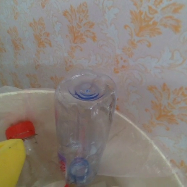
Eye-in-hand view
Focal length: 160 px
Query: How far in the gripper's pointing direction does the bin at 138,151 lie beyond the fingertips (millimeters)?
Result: 70 mm
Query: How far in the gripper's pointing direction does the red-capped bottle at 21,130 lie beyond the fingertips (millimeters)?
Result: 72 mm
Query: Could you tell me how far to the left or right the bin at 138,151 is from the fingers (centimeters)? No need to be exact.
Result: Right by 4 cm
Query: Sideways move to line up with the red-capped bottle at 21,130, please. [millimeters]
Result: Left by 95 mm
